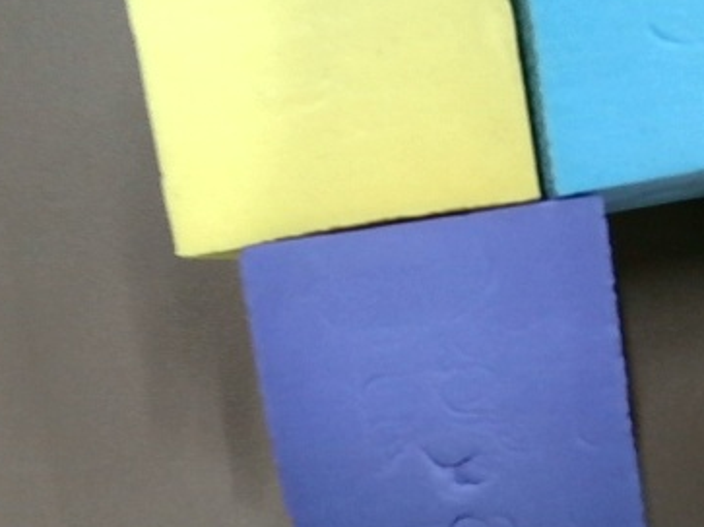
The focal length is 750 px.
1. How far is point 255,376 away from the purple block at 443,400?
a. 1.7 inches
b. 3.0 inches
b. 3.0 inches
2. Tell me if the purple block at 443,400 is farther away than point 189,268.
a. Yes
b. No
b. No
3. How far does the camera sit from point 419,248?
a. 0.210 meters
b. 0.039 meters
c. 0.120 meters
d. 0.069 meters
c. 0.120 meters
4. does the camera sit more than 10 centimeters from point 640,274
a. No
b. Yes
b. Yes
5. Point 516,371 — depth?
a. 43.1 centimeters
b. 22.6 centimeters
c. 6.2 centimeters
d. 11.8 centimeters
d. 11.8 centimeters
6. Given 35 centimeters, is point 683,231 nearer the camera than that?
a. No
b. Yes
b. Yes
